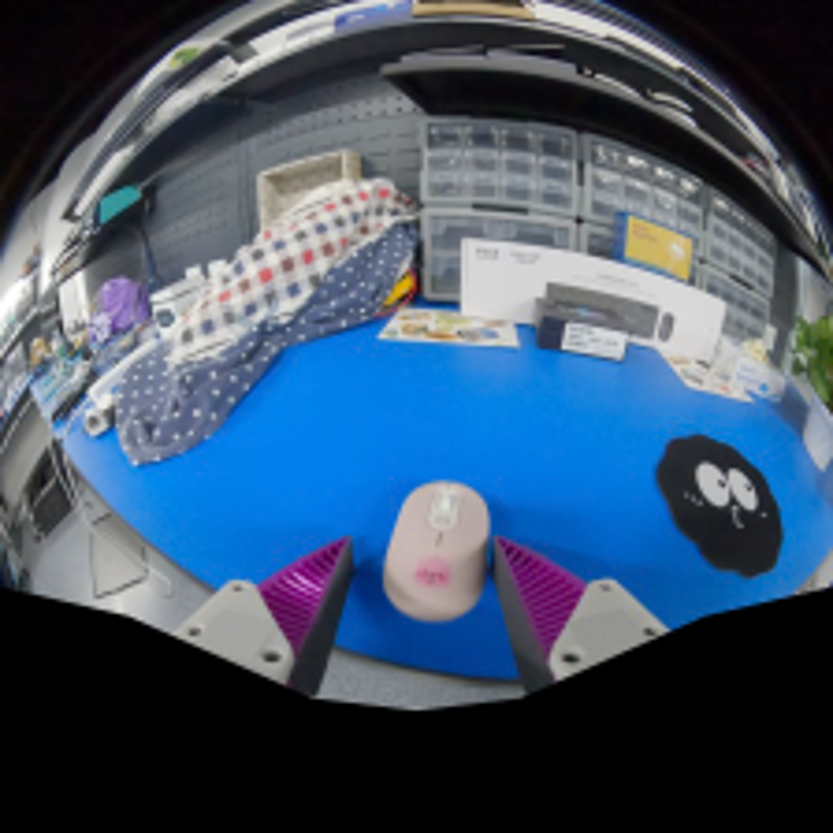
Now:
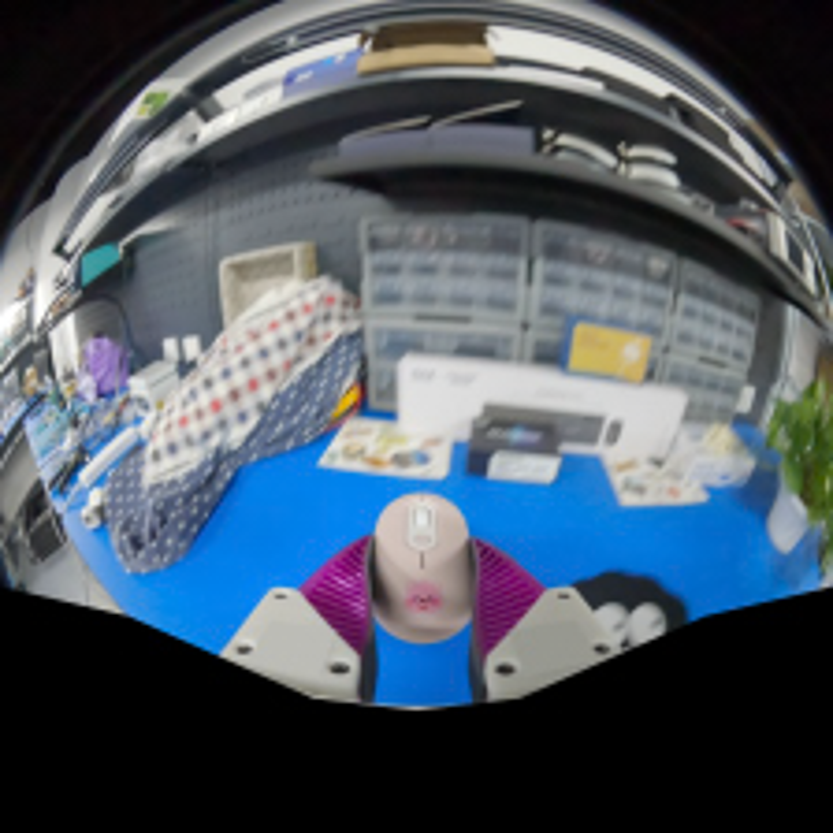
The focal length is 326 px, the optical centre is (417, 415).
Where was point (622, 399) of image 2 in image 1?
[673, 294]
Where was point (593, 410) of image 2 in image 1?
[648, 301]
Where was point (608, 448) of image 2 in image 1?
[661, 342]
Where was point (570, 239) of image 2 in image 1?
[614, 151]
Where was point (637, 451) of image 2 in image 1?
[687, 352]
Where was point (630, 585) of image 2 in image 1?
[718, 451]
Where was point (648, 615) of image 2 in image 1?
[740, 479]
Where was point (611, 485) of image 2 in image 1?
[672, 370]
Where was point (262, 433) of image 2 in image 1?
[313, 309]
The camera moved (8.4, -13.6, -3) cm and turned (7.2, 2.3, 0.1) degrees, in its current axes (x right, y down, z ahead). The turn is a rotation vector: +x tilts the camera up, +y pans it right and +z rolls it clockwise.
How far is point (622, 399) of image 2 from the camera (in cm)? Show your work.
Same point in image 1: (673, 294)
Lens distortion: too large to triangulate
Estimated depth ≈ 48.0 cm
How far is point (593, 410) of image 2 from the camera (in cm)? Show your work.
Same point in image 1: (648, 301)
Lens distortion: too large to triangulate
Estimated depth ≈ 50.2 cm
